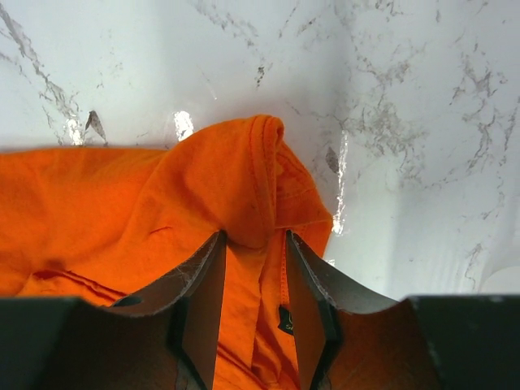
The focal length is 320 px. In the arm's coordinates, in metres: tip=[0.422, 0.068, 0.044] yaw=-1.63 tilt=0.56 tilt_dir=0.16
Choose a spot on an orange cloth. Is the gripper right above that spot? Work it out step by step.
Orange cloth: at (98, 221)
Where the gripper would land: (255, 236)
Offset right in the picture ≈ -0.087 m
Offset up in the picture ≈ 0.000 m
Picture right, in the arm's axes = (cos(yaw), sin(yaw)) = (cos(-1.63), sin(-1.63)) = (-0.059, -0.998)
Picture up, in the arm's axes = (-sin(yaw), cos(yaw)) = (0.998, -0.059)
Move = offset right × picture right + offset up × picture up = -0.087 × (-0.059, -0.998) + 0.000 × (0.998, -0.059) = (0.005, 0.087) m
New position = tip + move = (0.422, 0.068) + (0.005, 0.087) = (0.427, 0.155) m
Length of the move = √(0.005² + 0.087²) = 0.087 m
Lined up (within 0.02 m)? 0.087 ≥ 0.02, so no
